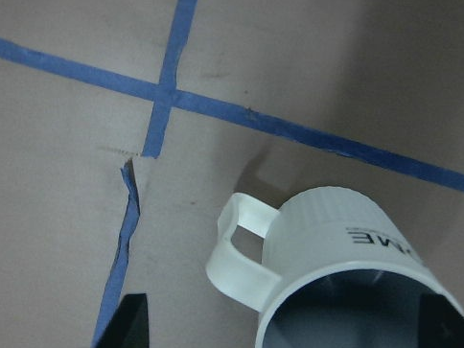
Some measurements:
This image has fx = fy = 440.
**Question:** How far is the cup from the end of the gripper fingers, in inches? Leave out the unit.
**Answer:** 4.5

